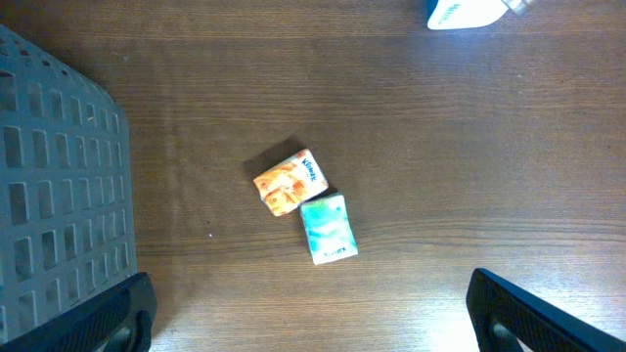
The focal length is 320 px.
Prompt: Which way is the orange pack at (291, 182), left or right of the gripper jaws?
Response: left

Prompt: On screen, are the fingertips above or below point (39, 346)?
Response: above

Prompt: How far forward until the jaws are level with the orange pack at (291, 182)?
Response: 10.3 in

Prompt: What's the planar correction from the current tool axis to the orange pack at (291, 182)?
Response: left 1.0 in, down 3.9 in

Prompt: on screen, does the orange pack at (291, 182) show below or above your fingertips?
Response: above

